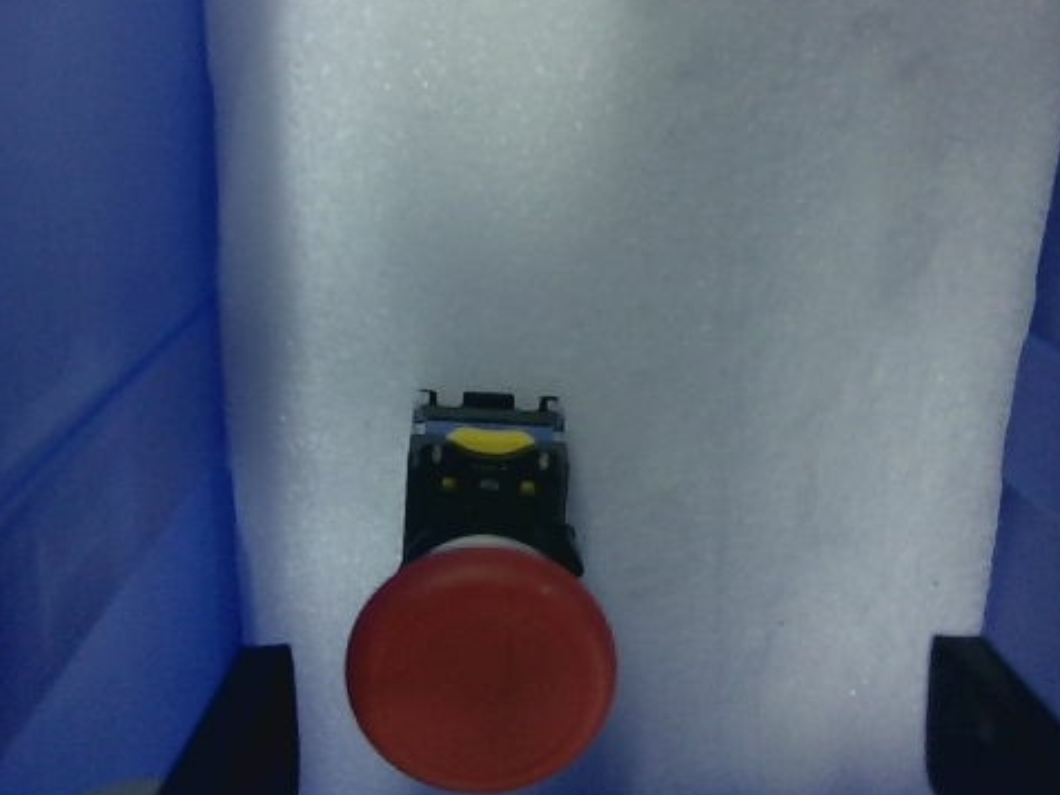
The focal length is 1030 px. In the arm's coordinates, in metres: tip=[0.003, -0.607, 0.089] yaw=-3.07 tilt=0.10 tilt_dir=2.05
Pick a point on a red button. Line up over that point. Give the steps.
Red button: pixel (479, 671)
Spot straight below the gripper: (602, 666)
Gap right in the image ~ -0.019 m
Gap up in the image ~ 0.009 m
Image right, in the arm's axes = (cos(yaw), sin(yaw)) = (cos(-3.07), sin(-3.07)) = (-0.997, -0.072)
Image up, in the arm's axes = (-sin(yaw), cos(yaw)) = (0.072, -0.997)
Move = gap right * image right + gap up * image up = -0.019 * (-0.997, -0.072) + 0.009 * (0.072, -0.997) = (0.020, -0.008) m
Goal = tip + move = (0.003, -0.607) + (0.020, -0.008) = (0.023, -0.615) m
Length of the move = sqrt(0.020**2 + (-0.008)**2) = 0.022 m
Lined up before the move (within 0.02 m)? 0.022 >= 0.02, so no
